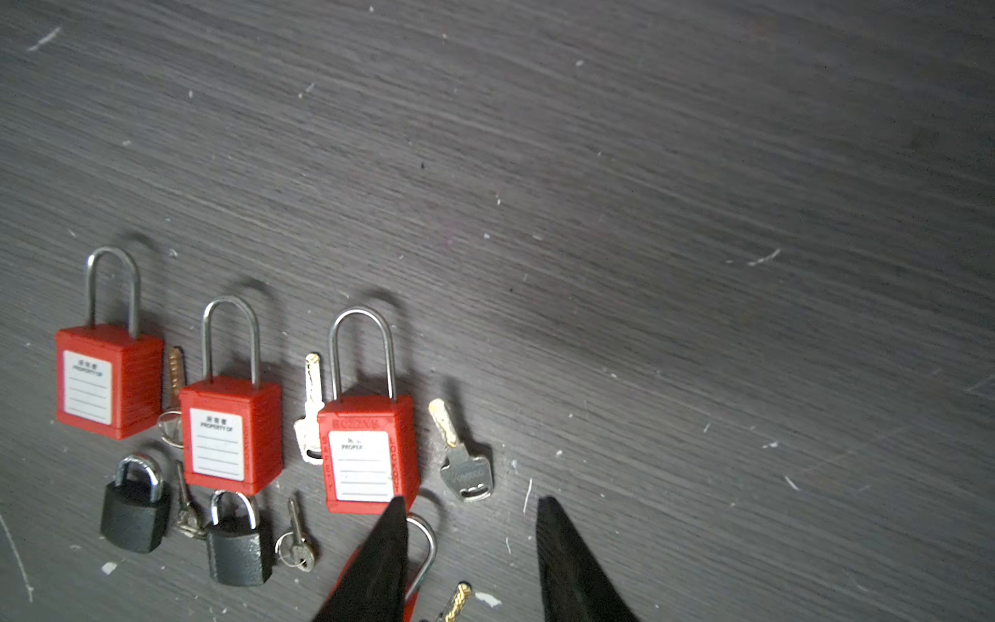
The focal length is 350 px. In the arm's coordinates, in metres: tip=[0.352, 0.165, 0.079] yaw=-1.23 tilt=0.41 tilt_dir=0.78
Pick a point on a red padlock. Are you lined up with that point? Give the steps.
Red padlock: pixel (366, 452)
Spot straight below the gripper: (498, 414)
Offset right in the image ≈ -0.056 m
Offset up in the image ≈ -0.012 m
Image right, in the arm's axes = (cos(yaw), sin(yaw)) = (cos(-1.23), sin(-1.23)) = (0.334, -0.942)
Image up, in the arm's axes = (-sin(yaw), cos(yaw)) = (0.942, 0.334)
Move = offset right × image right + offset up × image up = -0.056 × (0.334, -0.942) + (-0.012) × (0.942, 0.334) = (-0.030, 0.049) m
New position = tip + move = (0.352, 0.165) + (-0.030, 0.049) = (0.322, 0.214) m
Distance to move = √((-0.030)² + 0.049²) = 0.057 m
Lined up (within 0.02 m)? 0.057 ≥ 0.02, so no
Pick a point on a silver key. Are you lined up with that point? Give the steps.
Silver key: pixel (463, 463)
Spot straight below the gripper: (498, 414)
Offset right in the image ≈ -0.017 m
Offset up in the image ≈ -0.024 m
Image right, in the arm's axes = (cos(yaw), sin(yaw)) = (cos(-1.23), sin(-1.23)) = (0.334, -0.942)
Image up, in the arm's axes = (-sin(yaw), cos(yaw)) = (0.942, 0.334)
Move = offset right × image right + offset up × image up = -0.017 × (0.334, -0.942) + (-0.024) × (0.942, 0.334) = (-0.028, 0.008) m
New position = tip + move = (0.352, 0.165) + (-0.028, 0.008) = (0.324, 0.173) m
Distance to move = √((-0.028)² + 0.008²) = 0.029 m
Lined up (within 0.02 m)? 0.029 ≥ 0.02, so no
